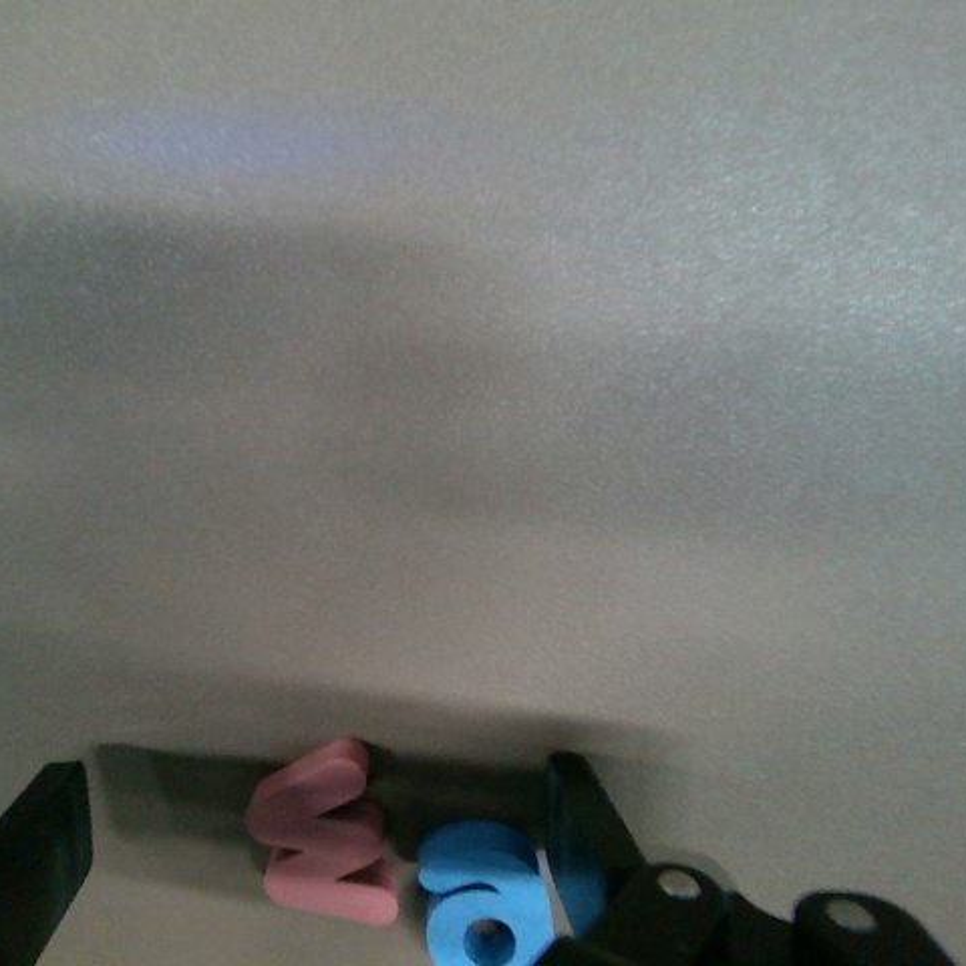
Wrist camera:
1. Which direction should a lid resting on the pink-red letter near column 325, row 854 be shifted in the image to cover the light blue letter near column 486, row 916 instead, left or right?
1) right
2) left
1
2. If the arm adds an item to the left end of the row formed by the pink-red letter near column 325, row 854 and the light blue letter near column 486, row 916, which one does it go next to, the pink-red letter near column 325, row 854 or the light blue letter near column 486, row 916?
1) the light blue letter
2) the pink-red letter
2
